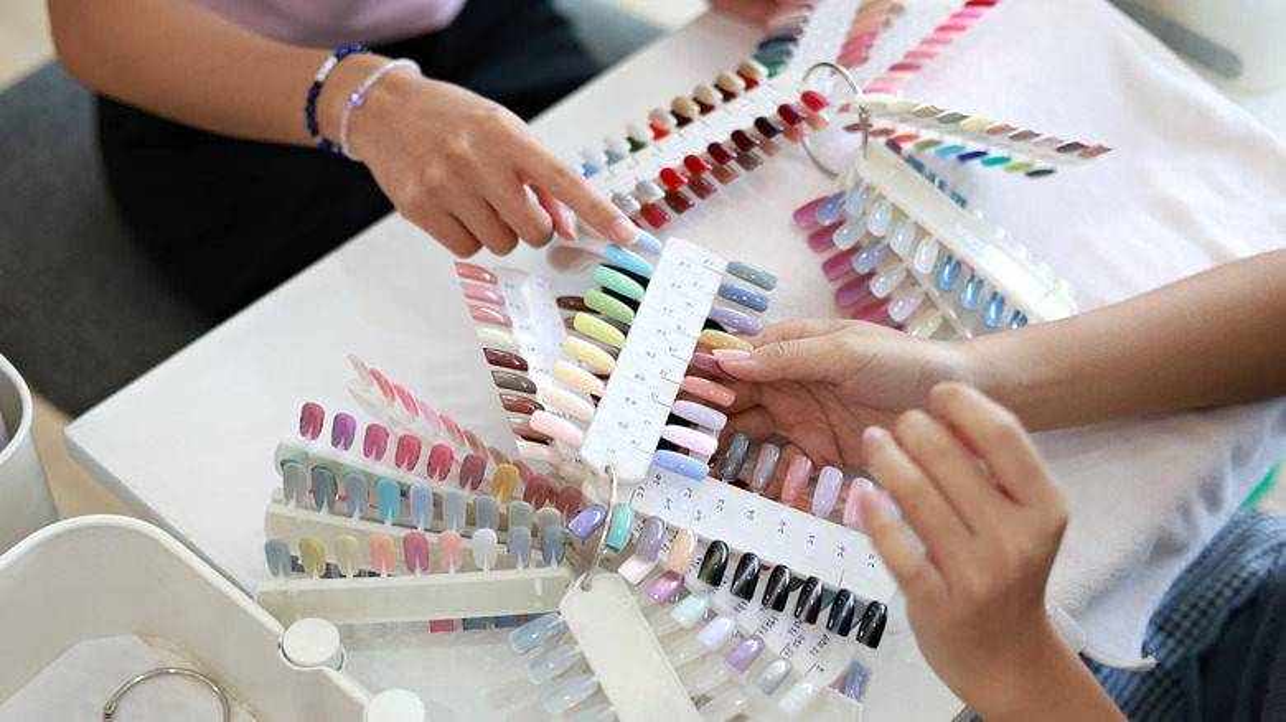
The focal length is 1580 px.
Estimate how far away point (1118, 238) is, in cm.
87.7
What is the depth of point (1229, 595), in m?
0.830
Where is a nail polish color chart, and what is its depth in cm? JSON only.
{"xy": [765, 529], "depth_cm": 71.8}
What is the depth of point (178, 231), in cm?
104.1
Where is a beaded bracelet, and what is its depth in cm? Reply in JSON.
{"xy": [319, 89], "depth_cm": 86.8}
